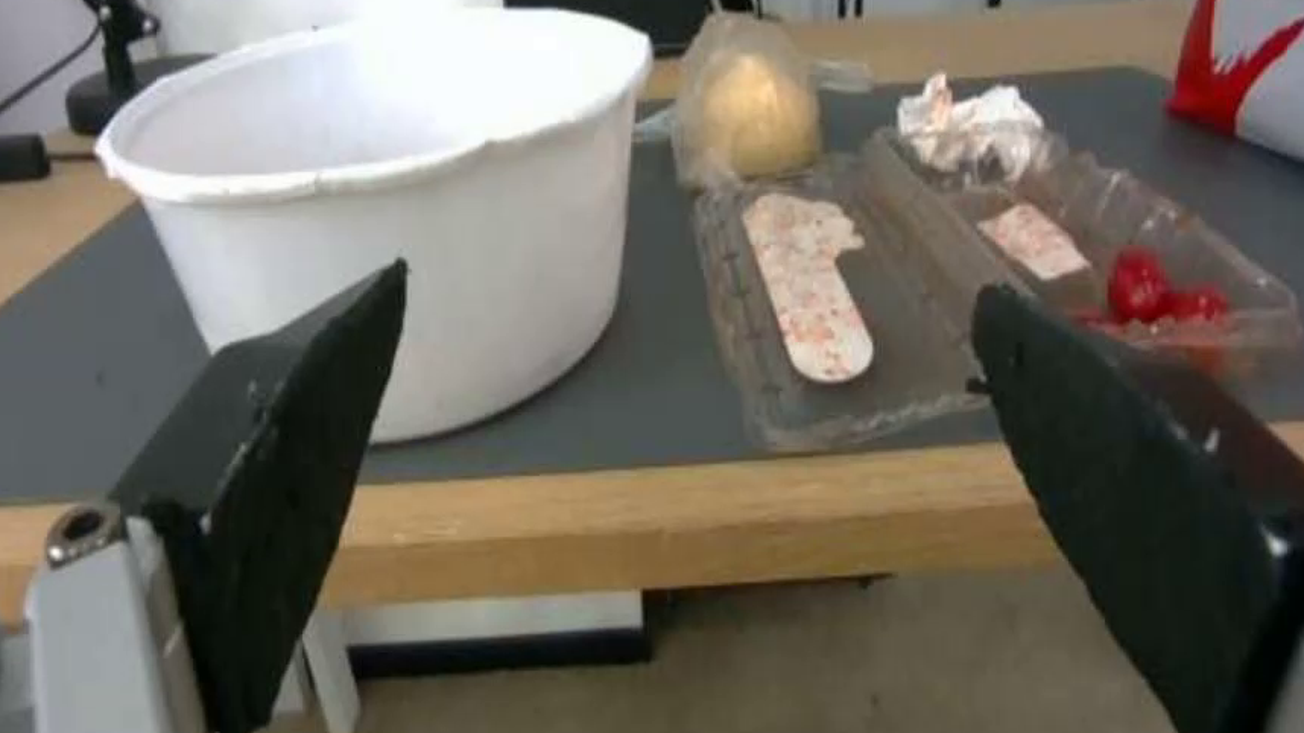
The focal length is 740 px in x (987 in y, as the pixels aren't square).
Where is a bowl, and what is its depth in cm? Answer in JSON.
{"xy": [405, 199], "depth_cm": 24.7}
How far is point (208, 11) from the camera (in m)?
0.857
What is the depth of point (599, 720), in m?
1.135
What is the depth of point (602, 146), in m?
0.293
